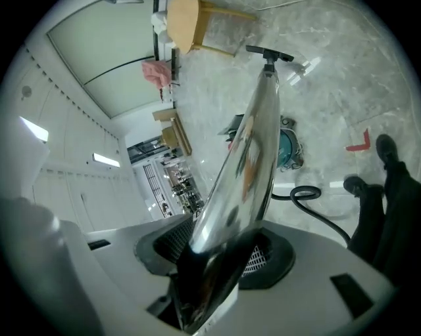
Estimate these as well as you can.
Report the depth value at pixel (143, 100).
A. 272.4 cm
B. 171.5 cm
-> A
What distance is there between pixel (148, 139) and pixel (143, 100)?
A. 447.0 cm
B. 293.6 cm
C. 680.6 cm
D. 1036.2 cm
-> B
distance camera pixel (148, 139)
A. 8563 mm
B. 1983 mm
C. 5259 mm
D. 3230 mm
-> C
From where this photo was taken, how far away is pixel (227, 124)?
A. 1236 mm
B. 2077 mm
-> A
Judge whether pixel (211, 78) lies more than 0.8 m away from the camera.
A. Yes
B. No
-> A
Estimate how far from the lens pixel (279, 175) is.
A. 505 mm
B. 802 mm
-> B
